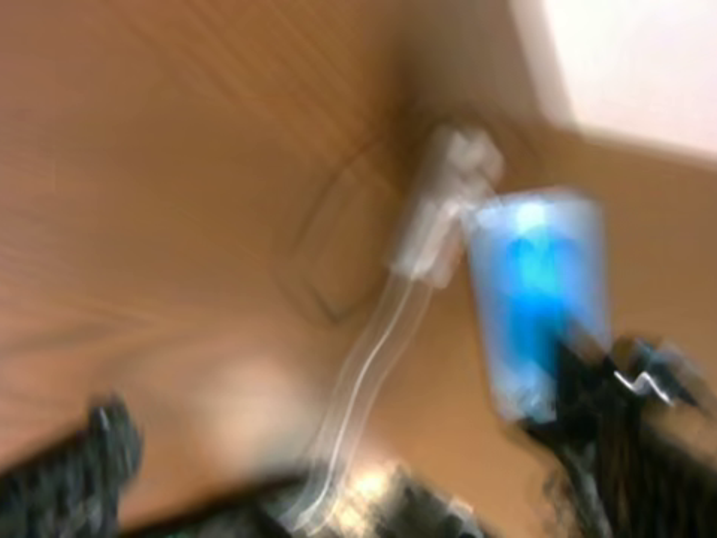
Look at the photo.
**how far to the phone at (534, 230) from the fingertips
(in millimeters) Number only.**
283

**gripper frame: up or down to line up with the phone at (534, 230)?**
down

